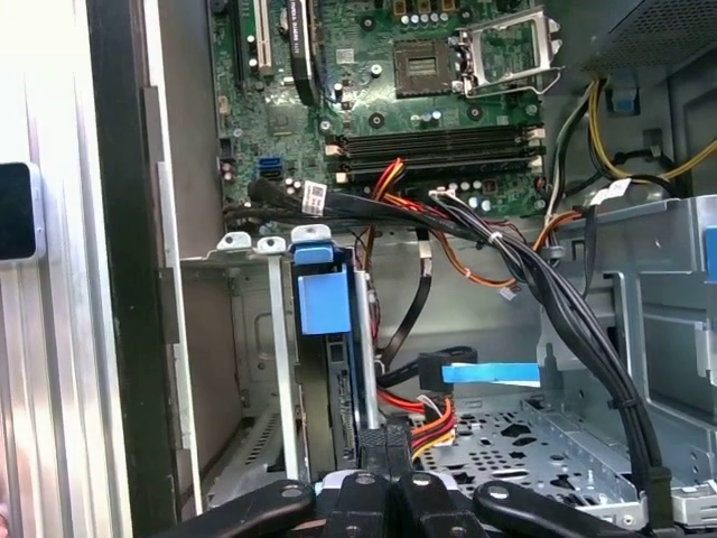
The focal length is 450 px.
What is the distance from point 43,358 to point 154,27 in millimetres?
292

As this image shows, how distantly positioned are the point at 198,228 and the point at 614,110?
12.79 inches

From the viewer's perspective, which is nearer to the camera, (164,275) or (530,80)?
(164,275)

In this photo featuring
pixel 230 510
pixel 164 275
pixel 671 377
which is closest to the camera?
pixel 230 510

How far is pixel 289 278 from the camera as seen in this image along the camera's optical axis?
0.20 m

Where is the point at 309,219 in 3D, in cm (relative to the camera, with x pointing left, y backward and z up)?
(2.9, -27.6, 3.4)

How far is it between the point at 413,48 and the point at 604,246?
0.20 metres

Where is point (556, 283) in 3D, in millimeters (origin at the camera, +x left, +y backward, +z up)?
(-115, -255, -5)

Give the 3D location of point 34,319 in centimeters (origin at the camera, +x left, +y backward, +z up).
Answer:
(25.8, -35.3, -3.7)

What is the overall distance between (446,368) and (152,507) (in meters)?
0.13

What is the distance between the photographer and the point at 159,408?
17.9 centimetres

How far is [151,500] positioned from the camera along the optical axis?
0.18m

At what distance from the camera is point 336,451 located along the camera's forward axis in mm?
201

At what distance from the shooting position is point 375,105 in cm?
33.6

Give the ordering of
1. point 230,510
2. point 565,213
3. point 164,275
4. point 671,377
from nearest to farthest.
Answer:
point 230,510, point 164,275, point 671,377, point 565,213

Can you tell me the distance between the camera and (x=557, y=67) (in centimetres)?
30.9

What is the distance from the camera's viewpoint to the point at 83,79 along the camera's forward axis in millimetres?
351

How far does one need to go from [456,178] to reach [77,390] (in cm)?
34.2

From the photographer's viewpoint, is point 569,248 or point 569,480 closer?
point 569,480

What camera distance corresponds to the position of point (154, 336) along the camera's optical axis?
0.589 feet

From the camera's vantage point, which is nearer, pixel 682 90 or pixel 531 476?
pixel 531 476

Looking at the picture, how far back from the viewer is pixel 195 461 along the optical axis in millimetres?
186

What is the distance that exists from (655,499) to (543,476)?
0.191ft
